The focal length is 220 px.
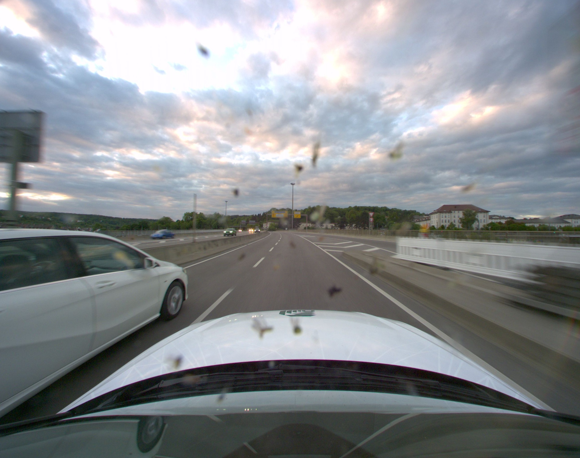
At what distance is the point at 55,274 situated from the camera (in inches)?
82.2

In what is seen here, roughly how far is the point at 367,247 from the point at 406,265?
10003mm

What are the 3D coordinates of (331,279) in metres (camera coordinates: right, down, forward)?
(1.11, 1.52, 6.41)

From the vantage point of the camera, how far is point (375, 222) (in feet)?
102

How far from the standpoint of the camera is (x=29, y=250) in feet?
6.09

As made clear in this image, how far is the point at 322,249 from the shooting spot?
15.8 m

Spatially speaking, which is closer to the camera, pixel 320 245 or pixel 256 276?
pixel 256 276

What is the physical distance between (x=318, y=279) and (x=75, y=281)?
5223 millimetres

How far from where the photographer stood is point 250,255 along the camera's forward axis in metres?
13.1

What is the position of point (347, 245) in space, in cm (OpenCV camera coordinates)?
(455, 152, 1863)

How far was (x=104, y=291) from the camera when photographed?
2413 millimetres

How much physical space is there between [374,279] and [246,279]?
12.7ft

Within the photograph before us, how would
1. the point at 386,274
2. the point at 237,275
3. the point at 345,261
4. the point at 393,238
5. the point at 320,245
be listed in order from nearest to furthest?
the point at 386,274
the point at 237,275
the point at 345,261
the point at 320,245
the point at 393,238

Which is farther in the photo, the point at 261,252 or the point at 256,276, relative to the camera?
the point at 261,252

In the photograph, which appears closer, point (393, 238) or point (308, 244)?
point (308, 244)

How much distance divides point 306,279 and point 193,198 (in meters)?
9.40

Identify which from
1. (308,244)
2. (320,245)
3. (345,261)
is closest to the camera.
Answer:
(345,261)

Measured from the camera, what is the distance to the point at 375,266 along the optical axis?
7.04m

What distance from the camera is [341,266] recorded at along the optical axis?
343 inches

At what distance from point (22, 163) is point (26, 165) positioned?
0.16 metres

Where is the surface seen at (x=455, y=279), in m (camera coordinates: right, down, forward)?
(3.74, 1.18, 5.04)

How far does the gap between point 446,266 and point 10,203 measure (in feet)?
69.9

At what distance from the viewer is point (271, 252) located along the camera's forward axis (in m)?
14.5
